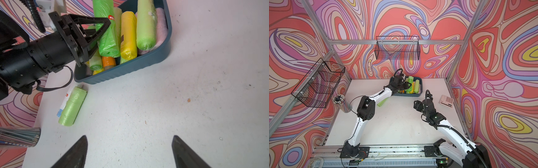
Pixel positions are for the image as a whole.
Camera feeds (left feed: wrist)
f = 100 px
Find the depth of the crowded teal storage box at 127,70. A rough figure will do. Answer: Around 30 cm
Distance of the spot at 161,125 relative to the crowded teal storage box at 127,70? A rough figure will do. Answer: Around 16 cm
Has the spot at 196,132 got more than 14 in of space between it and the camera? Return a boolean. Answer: False
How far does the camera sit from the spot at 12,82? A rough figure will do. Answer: Around 17 cm
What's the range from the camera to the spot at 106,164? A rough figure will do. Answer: Around 28 cm
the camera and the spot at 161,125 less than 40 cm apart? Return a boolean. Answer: True
